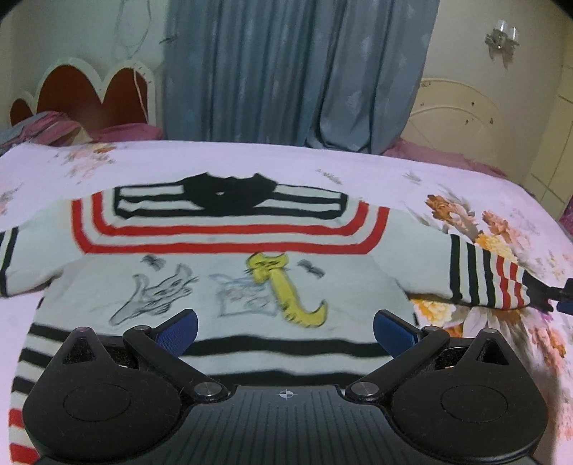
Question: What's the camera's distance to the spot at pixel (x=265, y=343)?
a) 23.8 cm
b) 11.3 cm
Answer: a) 23.8 cm

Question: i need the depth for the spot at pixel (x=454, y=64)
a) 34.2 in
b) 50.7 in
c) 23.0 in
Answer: b) 50.7 in

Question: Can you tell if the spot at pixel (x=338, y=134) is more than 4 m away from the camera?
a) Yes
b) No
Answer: b) No

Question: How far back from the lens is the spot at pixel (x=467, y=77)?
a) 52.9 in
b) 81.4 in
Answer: a) 52.9 in

